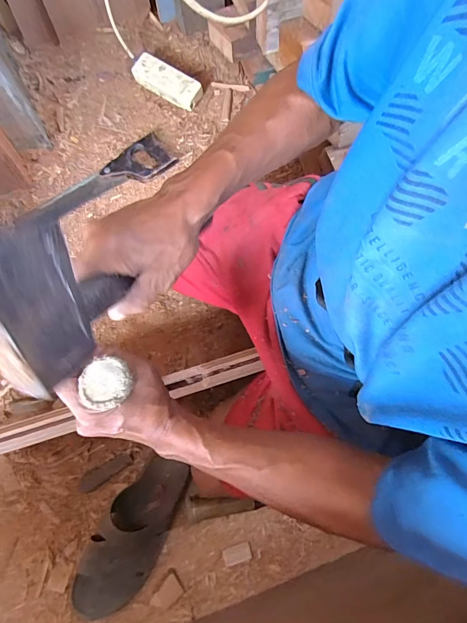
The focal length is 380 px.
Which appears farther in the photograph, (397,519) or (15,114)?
(15,114)

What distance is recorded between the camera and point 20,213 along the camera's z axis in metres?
0.76

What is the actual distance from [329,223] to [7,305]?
1.014 ft

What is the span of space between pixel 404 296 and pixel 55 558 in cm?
75.2

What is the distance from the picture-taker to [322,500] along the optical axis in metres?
0.35

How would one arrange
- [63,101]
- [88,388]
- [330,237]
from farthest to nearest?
[63,101] → [330,237] → [88,388]

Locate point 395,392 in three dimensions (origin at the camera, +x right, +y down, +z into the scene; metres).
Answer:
(0.135, 0.066, 0.328)

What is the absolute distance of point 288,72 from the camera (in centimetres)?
35.2

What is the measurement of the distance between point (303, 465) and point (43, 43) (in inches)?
39.46

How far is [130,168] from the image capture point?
29.94 inches

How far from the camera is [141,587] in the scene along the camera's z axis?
68.1 cm

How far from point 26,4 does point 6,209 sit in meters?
0.44

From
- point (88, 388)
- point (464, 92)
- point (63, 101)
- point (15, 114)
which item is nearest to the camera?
point (464, 92)

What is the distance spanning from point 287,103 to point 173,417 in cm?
32.5

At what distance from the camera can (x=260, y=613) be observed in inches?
22.63

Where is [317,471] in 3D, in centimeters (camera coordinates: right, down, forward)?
(7.7, 14.5, 36.2)

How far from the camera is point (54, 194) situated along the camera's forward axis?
0.77 metres

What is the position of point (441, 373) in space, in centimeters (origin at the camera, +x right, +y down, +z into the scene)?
(14.9, 4.3, 28.1)

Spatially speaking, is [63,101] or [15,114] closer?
[15,114]

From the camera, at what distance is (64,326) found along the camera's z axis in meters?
0.27

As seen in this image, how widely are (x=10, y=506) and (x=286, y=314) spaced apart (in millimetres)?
643

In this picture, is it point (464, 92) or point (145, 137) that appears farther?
point (145, 137)

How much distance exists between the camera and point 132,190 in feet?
2.55
